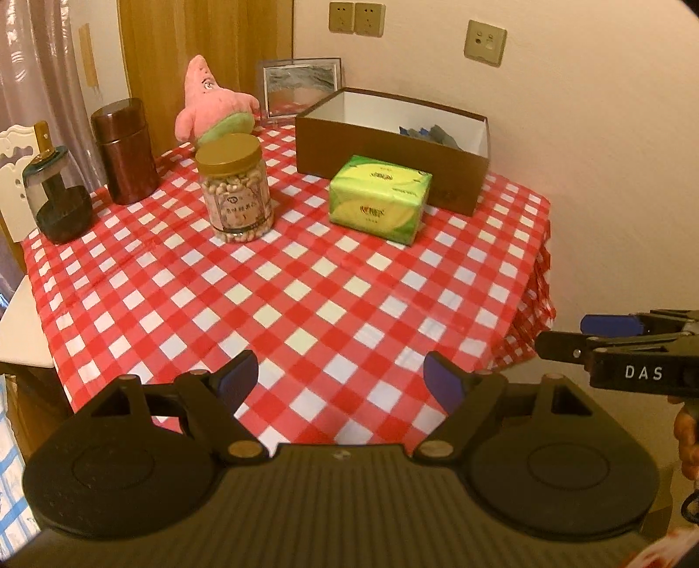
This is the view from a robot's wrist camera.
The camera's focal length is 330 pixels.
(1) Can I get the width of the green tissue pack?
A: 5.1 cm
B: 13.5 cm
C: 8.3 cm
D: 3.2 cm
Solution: B
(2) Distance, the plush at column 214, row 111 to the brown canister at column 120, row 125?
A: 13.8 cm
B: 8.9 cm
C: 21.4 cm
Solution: C
